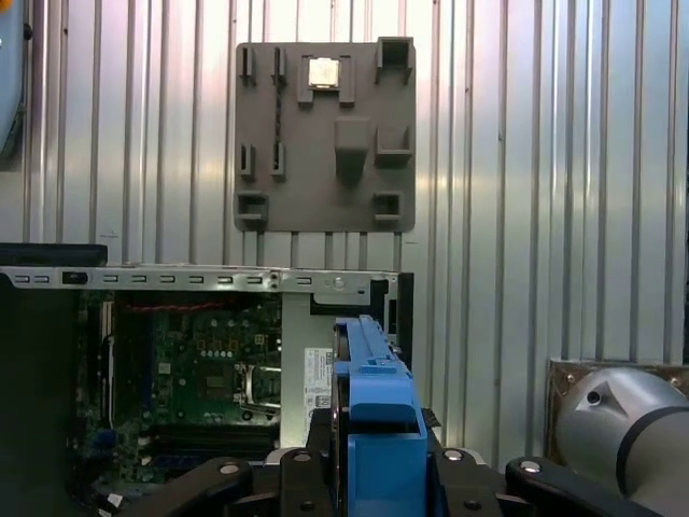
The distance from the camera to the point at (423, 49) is 19.6 in.
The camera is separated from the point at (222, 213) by 19.7 in.
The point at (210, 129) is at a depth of 19.7 in.
